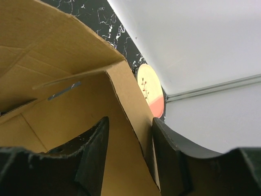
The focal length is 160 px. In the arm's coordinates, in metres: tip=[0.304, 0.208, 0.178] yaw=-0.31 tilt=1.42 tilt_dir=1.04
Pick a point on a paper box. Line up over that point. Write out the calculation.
Paper box: at (73, 110)
Spot straight below the gripper: (130, 120)
Gap right in the picture ~ -0.011 m
Gap up in the picture ~ 0.025 m
Picture right, in the arm's axes = (cos(yaw), sin(yaw)) = (cos(-0.31), sin(-0.31)) = (0.952, -0.305)
Picture up, in the arm's axes = (-sin(yaw), cos(yaw)) = (0.305, 0.952)
Move = gap right * picture right + gap up * picture up = -0.011 * (0.952, -0.305) + 0.025 * (0.305, 0.952) = (-0.003, 0.027) m
Target = tip + move = (0.304, 0.208) + (-0.003, 0.027) = (0.301, 0.235) m
Distance to move = sqrt((-0.003)**2 + 0.027**2) = 0.027 m
Lined up before the move (within 0.02 m)? 0.027 >= 0.02, so no
